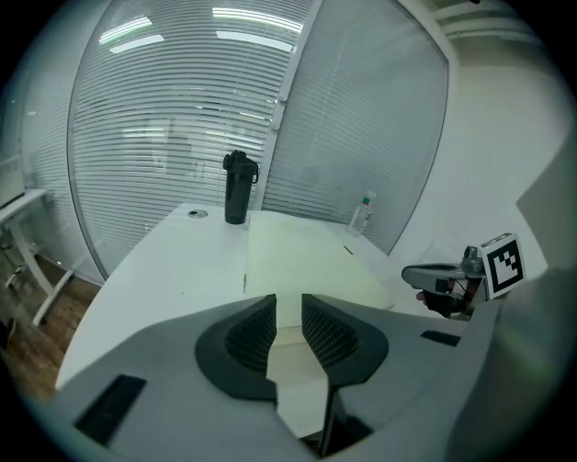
(1) Find the distance between pixel <361, 209> and pixel <333, 116>. In mm, please.
Solution: 416
(2) Calculate the distance from pixel <162, 187> to pixel <255, 197>. In mm, please.
Solution: 399
(3) Looking at this photo, would you say pixel <162, 187> is nearer to the camera than pixel <378, 140>?
Solution: yes
(4) depth of pixel <354, 208>
In mm, please.
Solution: 707
(5) What's the distance from my viewpoint to pixel <307, 139>? In mm, please.
Solution: 493
(6) How far away does pixel <361, 209> sit from the point where this was shot? In mm, please.
Solution: 553
(7) How much distance lies between pixel <354, 208> and pixel <307, 139>, point to point? In mm, please.
Solution: 429
(8) Depth reading at pixel <333, 116>? In mm, please.
Solution: 462
